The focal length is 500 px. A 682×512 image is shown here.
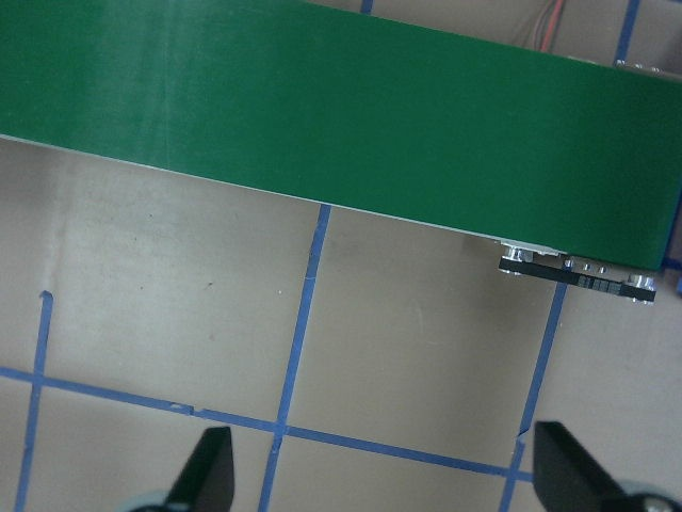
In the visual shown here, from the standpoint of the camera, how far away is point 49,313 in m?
0.487

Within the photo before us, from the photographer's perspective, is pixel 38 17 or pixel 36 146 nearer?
pixel 38 17

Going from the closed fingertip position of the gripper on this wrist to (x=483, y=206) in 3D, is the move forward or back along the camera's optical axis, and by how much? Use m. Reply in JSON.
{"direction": "forward", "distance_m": 0.237}

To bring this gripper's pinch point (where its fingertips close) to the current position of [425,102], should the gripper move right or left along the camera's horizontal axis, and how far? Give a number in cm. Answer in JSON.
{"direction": "right", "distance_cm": 5.3}

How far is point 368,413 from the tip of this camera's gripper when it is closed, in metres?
0.347

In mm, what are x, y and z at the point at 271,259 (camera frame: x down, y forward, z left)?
(3, 477, 69)

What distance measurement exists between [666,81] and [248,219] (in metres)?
0.368

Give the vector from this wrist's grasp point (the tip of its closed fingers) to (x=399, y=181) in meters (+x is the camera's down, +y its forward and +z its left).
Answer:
(-0.117, 0.236, -0.033)

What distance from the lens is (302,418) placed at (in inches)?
19.47

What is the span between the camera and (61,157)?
0.469 m

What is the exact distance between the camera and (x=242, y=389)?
1.616ft

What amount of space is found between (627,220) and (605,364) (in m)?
0.162

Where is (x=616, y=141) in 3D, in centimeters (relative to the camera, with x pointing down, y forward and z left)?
(-9.1, 39.1, -21.6)

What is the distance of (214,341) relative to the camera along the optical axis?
0.487 metres

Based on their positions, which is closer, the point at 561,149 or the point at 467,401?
the point at 561,149

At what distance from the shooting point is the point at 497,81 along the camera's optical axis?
0.388 m

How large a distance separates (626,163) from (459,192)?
134 millimetres

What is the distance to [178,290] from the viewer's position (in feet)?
1.582

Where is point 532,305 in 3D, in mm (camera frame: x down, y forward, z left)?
(48, 478, -182)

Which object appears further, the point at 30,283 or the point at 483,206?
the point at 30,283

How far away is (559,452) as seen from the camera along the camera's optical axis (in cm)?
12.6

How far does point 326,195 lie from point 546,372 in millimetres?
281

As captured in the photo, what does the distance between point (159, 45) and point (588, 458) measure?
15.80 inches

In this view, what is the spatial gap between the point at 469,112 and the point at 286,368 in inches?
11.42

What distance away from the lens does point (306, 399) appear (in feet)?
1.615
